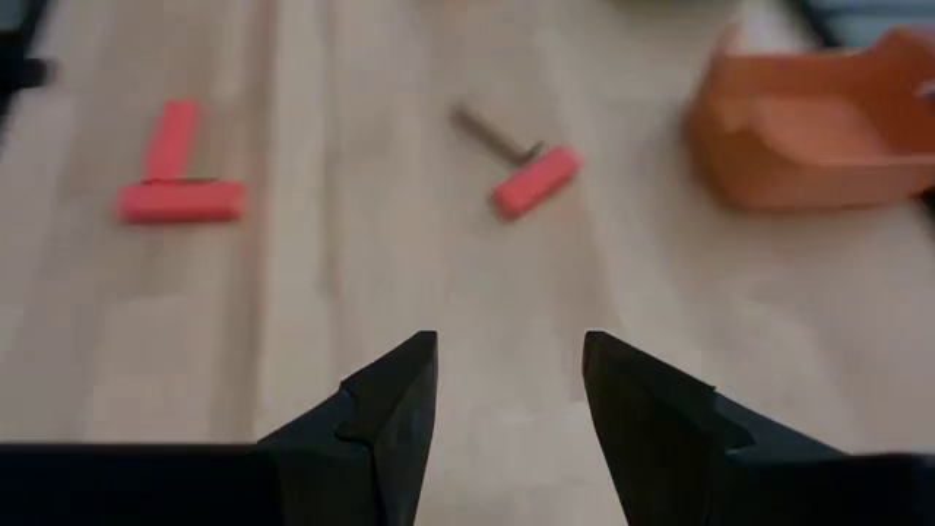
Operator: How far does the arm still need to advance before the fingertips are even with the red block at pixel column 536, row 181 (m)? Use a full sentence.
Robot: Projected onto the approach axis, the distance from the fingertips to the red block at pixel column 536, row 181 comes to 0.254 m.
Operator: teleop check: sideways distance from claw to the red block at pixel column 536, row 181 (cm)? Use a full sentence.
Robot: The lateral offset of the red block at pixel column 536, row 181 from the gripper fingertips is 3.8 cm right.
